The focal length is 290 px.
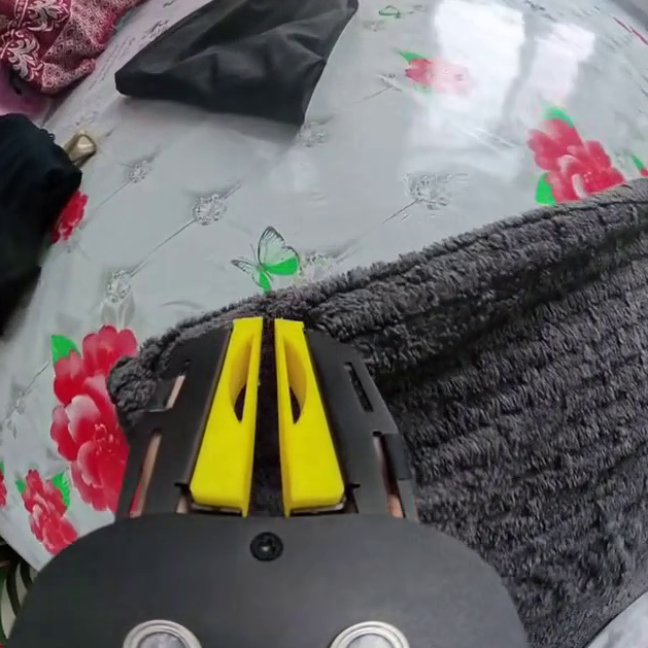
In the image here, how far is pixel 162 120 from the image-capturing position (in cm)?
26.2

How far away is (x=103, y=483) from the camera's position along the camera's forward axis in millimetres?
209

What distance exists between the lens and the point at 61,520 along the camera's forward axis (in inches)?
8.14

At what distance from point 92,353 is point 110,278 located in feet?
0.258

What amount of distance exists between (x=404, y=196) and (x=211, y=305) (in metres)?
0.178

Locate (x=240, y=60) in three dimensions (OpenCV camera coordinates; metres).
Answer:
(-0.074, -0.275, 0.218)

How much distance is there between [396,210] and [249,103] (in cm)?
18.2

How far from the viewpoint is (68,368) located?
0.227 metres

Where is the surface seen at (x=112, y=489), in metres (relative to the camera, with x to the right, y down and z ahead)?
(-0.200, 0.167, 0.207)

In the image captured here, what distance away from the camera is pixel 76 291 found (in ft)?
0.782

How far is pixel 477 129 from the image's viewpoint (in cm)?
22.2

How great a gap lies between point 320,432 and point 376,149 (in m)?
0.240

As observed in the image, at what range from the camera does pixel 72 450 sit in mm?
216

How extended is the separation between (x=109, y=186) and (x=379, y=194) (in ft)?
0.981

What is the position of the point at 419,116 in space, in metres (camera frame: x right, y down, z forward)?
(0.099, -0.194, 0.230)

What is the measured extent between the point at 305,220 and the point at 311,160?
0.206 ft

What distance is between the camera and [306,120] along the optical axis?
242 mm

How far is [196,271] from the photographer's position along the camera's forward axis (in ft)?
0.738
